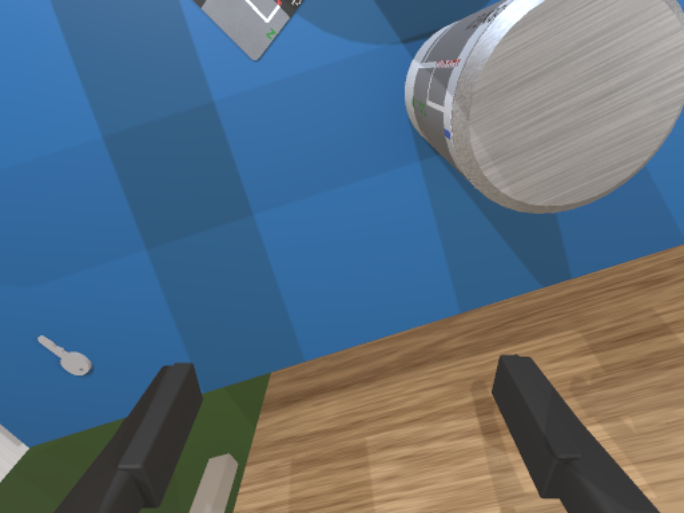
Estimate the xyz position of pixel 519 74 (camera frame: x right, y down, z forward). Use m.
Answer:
(0.048, -0.050, 0.100)

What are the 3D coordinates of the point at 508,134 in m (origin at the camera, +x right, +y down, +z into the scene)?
(0.048, -0.036, 0.107)

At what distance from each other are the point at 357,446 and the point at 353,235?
515mm

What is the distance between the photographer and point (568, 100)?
102 millimetres

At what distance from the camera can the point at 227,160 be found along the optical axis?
235 millimetres

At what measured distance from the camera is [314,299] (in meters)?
0.281

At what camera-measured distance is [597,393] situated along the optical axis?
550 mm

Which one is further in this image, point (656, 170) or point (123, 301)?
point (123, 301)

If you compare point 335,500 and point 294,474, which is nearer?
point 335,500

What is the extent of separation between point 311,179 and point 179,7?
0.380ft

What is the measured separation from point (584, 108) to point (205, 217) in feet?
0.726

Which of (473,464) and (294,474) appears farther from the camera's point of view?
(294,474)

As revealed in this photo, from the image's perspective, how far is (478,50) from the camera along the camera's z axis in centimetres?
10.0

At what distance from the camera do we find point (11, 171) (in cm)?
24.2

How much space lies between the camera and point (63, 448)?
1528 millimetres

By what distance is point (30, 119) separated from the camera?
0.744 feet

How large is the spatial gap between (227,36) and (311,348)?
0.735 ft
